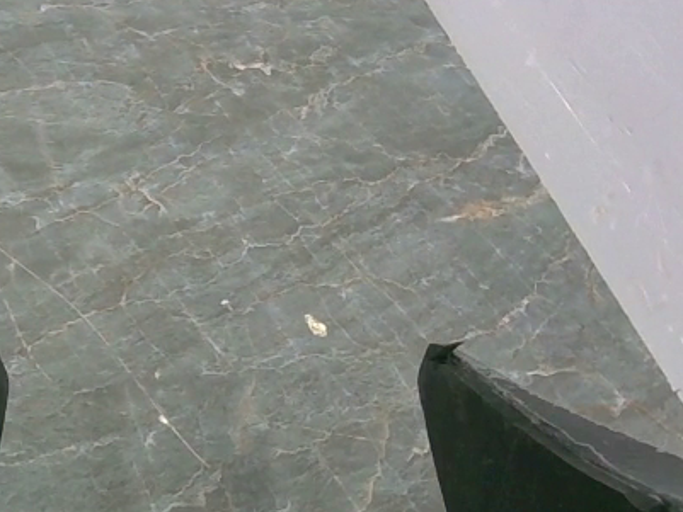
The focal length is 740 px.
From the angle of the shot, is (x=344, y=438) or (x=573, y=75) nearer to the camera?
(x=344, y=438)

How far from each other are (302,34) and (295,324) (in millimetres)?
185

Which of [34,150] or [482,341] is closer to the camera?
[34,150]

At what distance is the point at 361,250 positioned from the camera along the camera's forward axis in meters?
0.309

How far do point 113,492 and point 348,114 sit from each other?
0.717ft

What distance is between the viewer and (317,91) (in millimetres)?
366

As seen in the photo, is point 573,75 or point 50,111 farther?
point 573,75

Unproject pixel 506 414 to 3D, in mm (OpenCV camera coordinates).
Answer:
(23, 23, 110)

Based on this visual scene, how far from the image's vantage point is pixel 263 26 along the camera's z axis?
385 mm

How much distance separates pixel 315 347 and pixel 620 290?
0.615 ft

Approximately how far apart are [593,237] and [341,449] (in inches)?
8.37

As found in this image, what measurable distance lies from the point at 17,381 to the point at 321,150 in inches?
6.89

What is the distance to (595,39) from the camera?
402 millimetres

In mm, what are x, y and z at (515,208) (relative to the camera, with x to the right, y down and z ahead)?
(79, -22, 363)

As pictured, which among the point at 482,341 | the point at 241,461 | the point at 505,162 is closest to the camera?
the point at 241,461

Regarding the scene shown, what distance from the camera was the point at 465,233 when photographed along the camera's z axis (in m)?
0.339

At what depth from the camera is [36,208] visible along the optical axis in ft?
0.858

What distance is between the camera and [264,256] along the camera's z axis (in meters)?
0.288

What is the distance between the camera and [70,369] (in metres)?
0.227

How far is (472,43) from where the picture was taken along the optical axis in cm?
48.0

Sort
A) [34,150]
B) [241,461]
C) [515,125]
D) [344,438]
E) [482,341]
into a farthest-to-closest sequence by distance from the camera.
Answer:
1. [515,125]
2. [482,341]
3. [34,150]
4. [344,438]
5. [241,461]

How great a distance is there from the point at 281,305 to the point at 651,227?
0.196 metres

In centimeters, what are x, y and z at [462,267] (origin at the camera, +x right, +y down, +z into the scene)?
(4.9, 0.5, 32.4)
